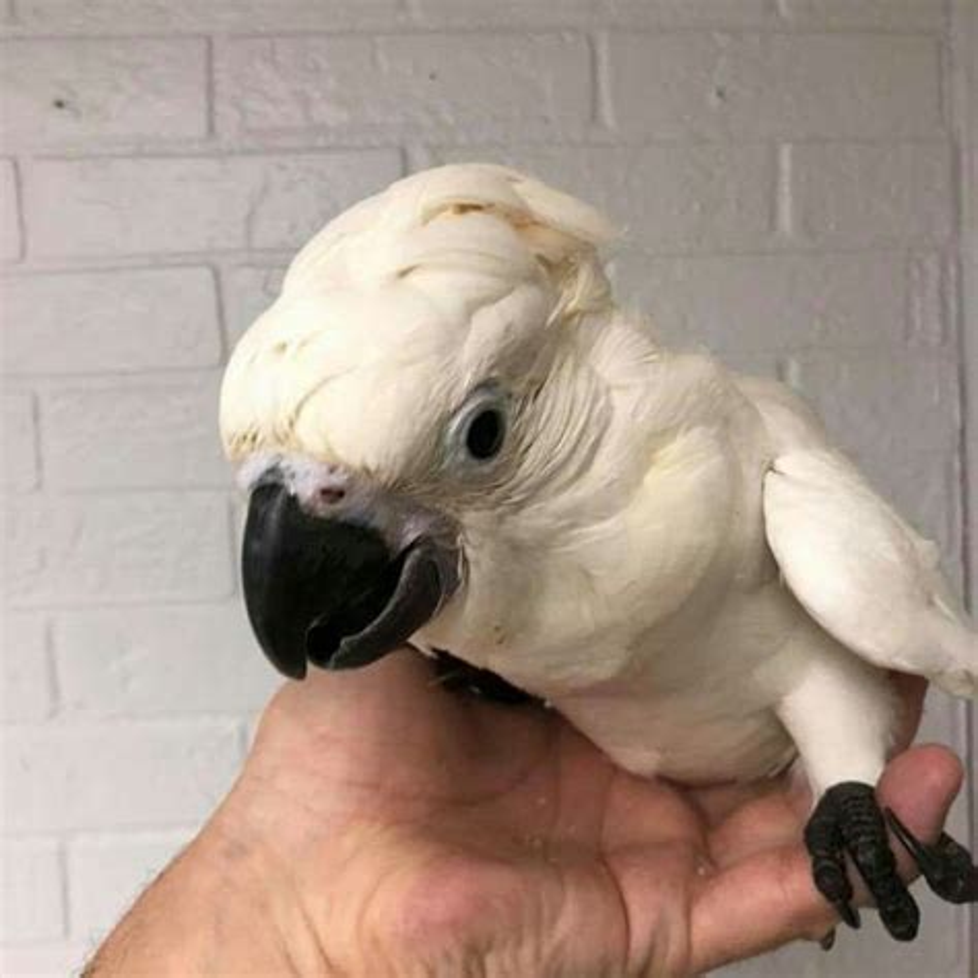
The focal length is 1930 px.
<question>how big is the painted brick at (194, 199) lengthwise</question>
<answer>about 195 millimeters</answer>
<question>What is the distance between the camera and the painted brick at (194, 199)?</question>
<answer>about 1018 millimeters</answer>
